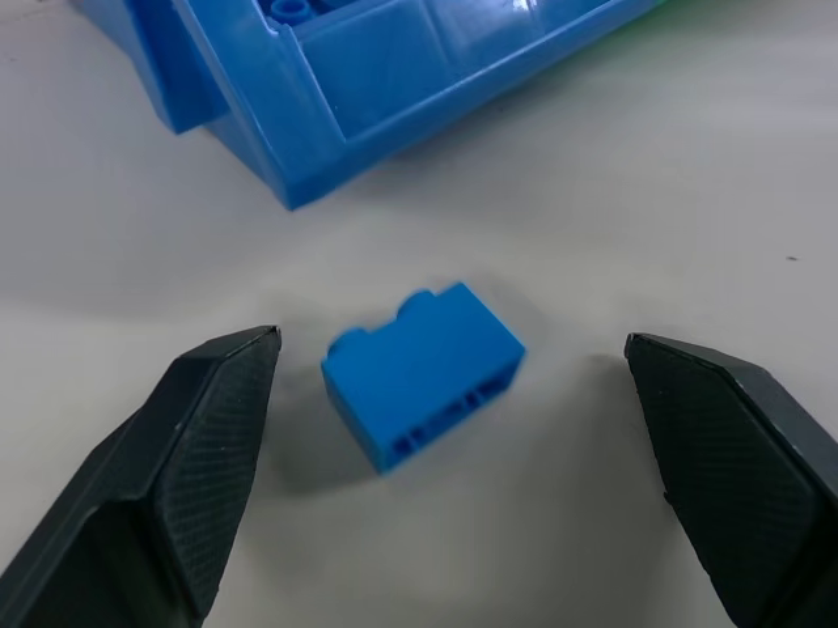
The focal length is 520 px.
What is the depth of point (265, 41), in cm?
8.4
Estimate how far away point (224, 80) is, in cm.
8.5
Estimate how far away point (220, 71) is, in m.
0.09
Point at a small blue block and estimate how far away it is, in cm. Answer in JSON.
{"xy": [409, 378], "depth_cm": 8.7}
